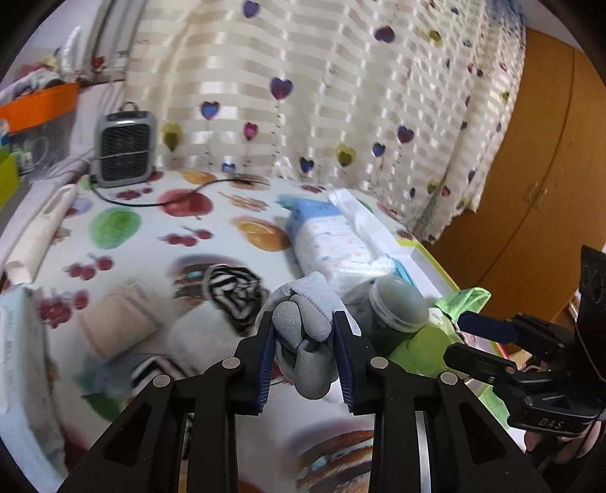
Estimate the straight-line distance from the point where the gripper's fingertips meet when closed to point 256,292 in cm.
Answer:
8.9

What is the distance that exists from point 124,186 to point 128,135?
0.313 feet

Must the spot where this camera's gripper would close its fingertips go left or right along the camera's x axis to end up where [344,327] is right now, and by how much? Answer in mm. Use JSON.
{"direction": "right", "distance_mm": 20}

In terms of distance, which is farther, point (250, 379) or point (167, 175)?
point (167, 175)

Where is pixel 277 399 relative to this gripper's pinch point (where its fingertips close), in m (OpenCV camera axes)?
(-0.020, 0.081, 0.034)

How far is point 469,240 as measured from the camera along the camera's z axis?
35.15 inches

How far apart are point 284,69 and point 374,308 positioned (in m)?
0.579

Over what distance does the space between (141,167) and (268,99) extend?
362mm

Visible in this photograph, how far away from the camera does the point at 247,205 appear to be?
38.3 cm

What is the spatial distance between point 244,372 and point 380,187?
0.861 meters

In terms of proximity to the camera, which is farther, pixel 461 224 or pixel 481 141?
pixel 461 224

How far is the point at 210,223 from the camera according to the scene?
313 millimetres

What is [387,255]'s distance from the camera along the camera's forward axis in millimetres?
256

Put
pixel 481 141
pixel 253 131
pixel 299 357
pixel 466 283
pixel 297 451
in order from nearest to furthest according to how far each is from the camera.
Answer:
pixel 299 357
pixel 297 451
pixel 253 131
pixel 481 141
pixel 466 283

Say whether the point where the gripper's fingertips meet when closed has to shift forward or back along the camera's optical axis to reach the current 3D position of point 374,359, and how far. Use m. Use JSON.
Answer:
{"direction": "back", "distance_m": 0.052}

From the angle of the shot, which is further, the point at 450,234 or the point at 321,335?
the point at 450,234

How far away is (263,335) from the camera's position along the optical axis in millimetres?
98

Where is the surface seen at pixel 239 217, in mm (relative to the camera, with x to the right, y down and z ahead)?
(-97, -63, 348)

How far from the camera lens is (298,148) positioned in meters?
0.608

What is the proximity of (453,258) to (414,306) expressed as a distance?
976 millimetres

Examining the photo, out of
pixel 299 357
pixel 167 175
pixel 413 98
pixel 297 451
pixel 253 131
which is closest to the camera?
pixel 299 357

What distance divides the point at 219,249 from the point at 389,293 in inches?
8.02

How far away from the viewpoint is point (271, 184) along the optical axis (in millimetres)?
477

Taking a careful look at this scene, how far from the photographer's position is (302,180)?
667 millimetres

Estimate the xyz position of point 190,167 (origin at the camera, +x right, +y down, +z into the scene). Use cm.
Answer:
(-27.4, -22.1, 49.4)

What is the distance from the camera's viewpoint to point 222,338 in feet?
0.499

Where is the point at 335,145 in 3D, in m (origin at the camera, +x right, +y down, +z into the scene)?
(0.098, -0.336, 0.640)
